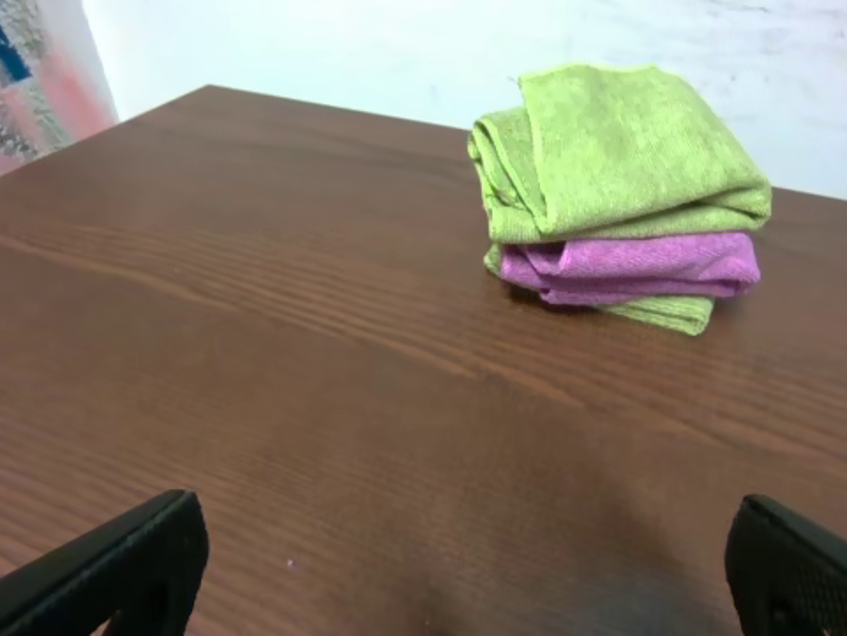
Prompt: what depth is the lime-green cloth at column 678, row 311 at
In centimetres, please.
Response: about 36.0 cm

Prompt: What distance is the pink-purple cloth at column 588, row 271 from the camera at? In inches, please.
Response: about 12.6 in

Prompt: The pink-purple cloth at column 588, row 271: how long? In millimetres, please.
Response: about 148 mm

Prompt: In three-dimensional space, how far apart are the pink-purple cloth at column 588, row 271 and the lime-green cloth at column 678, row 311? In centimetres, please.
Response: about 7.9 cm

